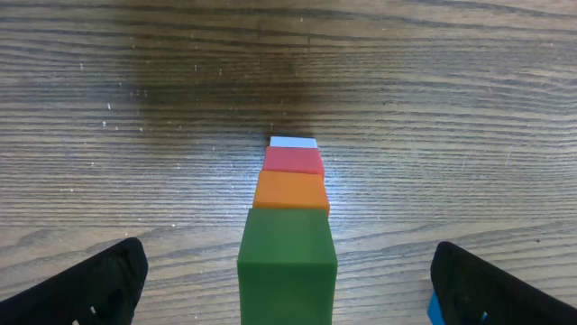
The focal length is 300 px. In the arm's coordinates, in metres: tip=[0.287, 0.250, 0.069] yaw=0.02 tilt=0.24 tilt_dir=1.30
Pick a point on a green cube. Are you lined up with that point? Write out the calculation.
Green cube: at (288, 257)
Where the gripper would land: (290, 253)
Gap right in the picture ≈ 0.000 m
Gap up in the picture ≈ 0.011 m
Picture right, in the arm's axes = (cos(yaw), sin(yaw)) = (cos(0.02), sin(0.02)) = (1.000, 0.020)
Picture up, in the arm's axes = (-sin(yaw), cos(yaw)) = (-0.020, 1.000)
Move = gap right × picture right + gap up × picture up = 0.000 × (1.000, 0.020) + 0.011 × (-0.020, 1.000) = (0.000, 0.011) m
New position = tip + move = (0.287, 0.250) + (0.000, 0.011) = (0.287, 0.261) m
Distance to move = √(0.000² + 0.011²) = 0.011 m
Lined up (within 0.02 m)? 0.011 < 0.02, so yes
